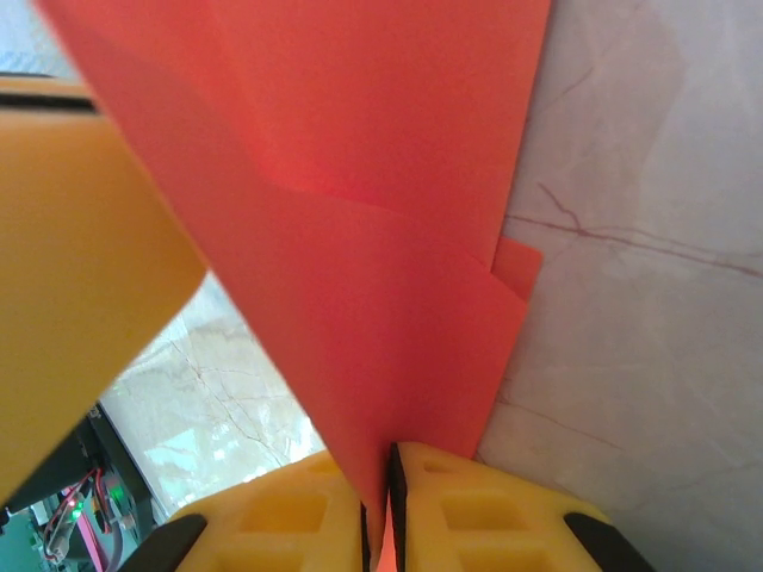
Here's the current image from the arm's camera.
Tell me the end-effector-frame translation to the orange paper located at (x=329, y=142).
0.008 m to the left, then 0.062 m up, then 0.000 m back.
